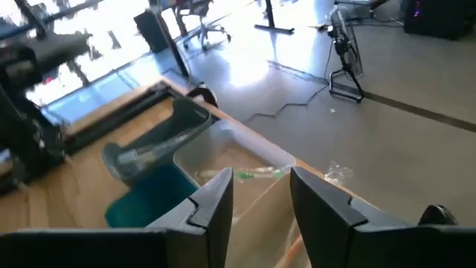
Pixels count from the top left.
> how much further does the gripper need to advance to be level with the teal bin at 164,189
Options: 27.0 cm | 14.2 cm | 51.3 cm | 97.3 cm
27.0 cm
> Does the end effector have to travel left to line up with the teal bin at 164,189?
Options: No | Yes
Yes
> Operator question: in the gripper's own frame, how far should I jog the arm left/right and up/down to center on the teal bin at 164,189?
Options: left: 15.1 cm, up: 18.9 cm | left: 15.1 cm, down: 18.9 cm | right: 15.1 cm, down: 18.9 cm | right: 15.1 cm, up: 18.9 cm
left: 15.1 cm, down: 18.9 cm
